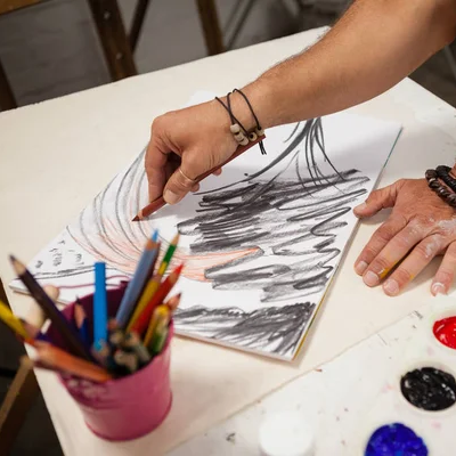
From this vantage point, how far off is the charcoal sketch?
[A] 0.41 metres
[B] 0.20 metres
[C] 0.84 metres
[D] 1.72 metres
[C]
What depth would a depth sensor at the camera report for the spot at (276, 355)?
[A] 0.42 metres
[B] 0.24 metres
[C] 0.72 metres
[C]
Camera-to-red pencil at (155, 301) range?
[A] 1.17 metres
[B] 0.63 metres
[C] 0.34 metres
[B]
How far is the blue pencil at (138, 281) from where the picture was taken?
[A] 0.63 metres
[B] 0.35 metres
[A]
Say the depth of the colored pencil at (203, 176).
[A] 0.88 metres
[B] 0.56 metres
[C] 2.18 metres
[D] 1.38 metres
[A]
